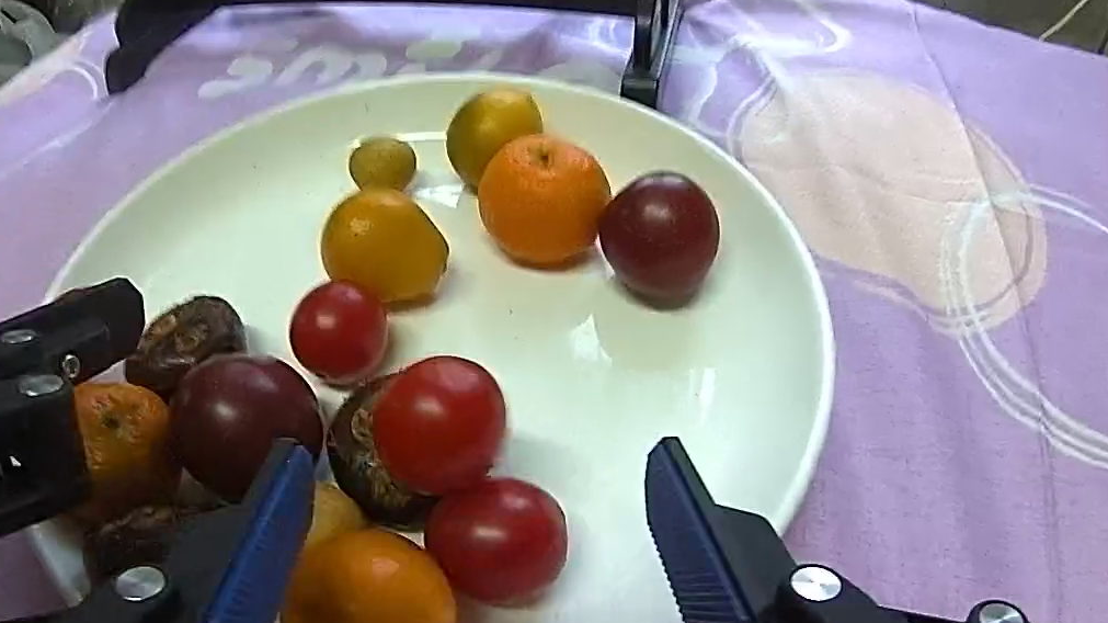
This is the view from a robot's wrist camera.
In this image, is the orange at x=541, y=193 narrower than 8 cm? Yes.
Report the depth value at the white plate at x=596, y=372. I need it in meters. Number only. 0.204
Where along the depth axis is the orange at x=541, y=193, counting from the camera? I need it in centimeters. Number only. 21.8
